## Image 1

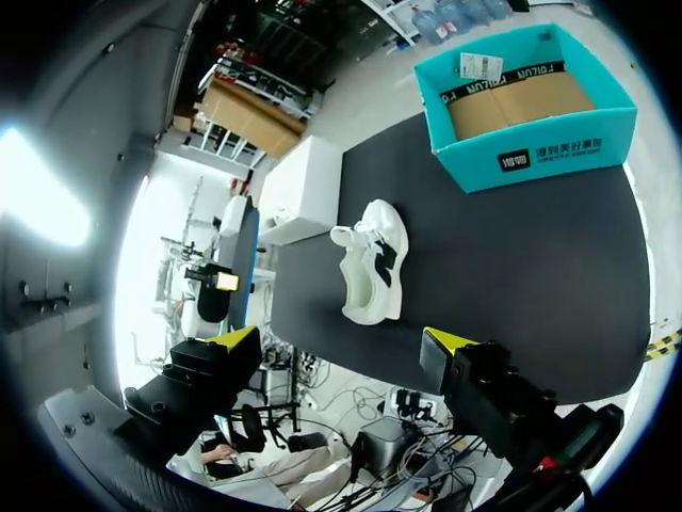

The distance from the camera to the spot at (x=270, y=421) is 1.8 meters.
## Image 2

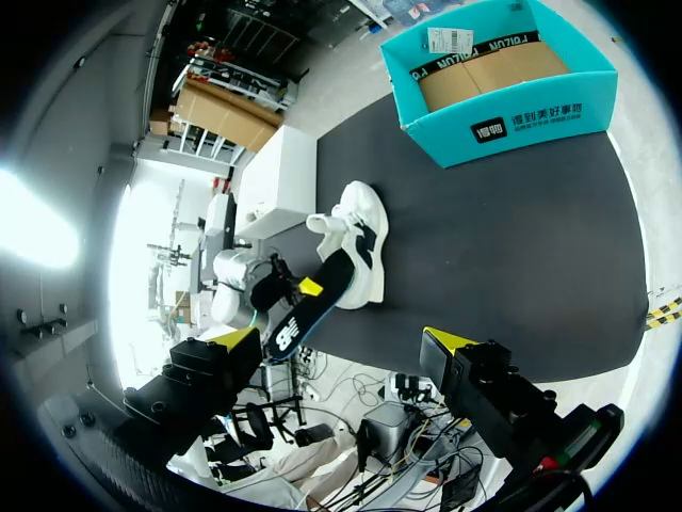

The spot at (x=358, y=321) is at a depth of 0.5 meters.
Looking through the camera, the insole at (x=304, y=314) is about 0.4 meters away.
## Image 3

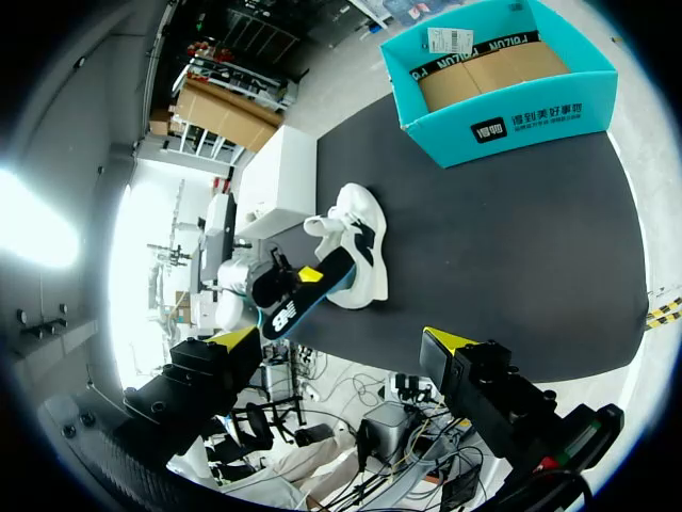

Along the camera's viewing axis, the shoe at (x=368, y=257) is 0.5 meters out.
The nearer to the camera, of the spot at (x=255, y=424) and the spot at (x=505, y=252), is the spot at (x=505, y=252).
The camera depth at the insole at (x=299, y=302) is 0.4 meters.
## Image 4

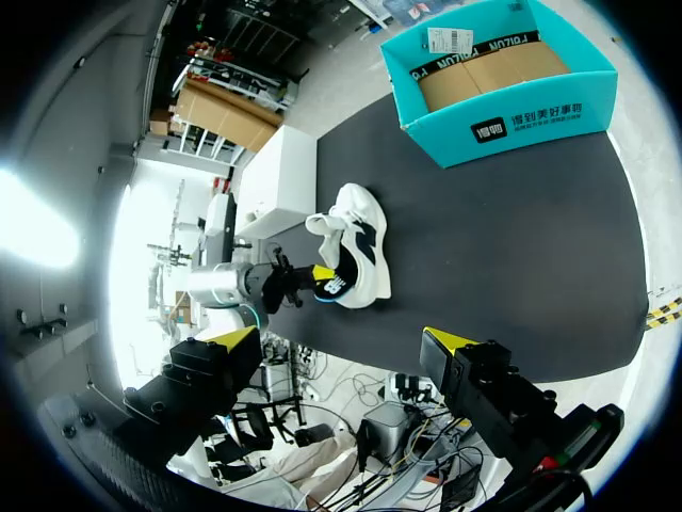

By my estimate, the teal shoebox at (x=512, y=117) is 0.2 meters from the camera.
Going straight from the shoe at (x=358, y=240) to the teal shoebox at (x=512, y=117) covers 0.4 meters.
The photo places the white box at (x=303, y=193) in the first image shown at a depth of 0.6 meters.
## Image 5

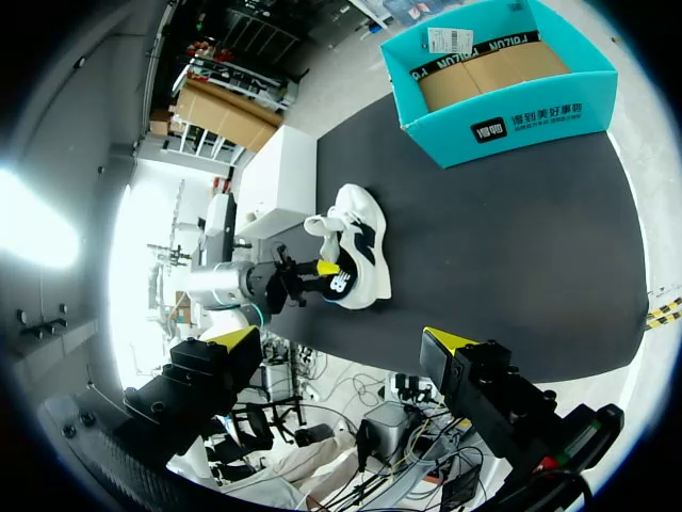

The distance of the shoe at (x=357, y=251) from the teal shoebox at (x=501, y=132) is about 0.3 meters.
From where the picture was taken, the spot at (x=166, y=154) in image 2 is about 3.6 meters away.
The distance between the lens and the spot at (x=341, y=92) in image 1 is 2.7 meters.
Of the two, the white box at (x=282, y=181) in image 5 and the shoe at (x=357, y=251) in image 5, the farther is the white box.
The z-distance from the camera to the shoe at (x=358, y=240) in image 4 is 0.4 meters.
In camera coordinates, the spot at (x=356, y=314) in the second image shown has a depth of 0.5 meters.
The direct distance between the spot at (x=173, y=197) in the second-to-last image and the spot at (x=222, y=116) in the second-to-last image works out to 2.4 meters.
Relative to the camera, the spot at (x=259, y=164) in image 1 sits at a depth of 4.9 meters.
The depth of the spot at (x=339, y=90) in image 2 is 2.1 meters.
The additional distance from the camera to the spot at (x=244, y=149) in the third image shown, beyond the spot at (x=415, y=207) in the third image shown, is 4.1 meters.
